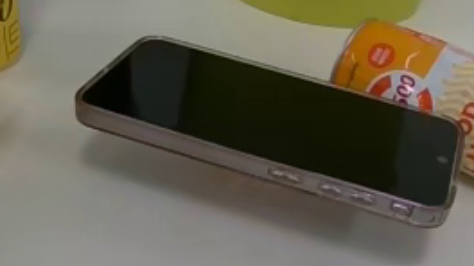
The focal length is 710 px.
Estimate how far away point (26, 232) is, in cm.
28.4
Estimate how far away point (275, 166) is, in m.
0.28
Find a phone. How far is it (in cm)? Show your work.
Pixel: (406, 164)
Edge pixels: (97, 74), (454, 178)
Size in the image = √((454 − 97)² + (178 − 74)²) = 372 px
Real size ≈ 15.9 cm
Distance = focal length × real size ÷ size in the image = 710 × 15.9 ÷ 372 = 30.3 cm
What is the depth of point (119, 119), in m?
0.29
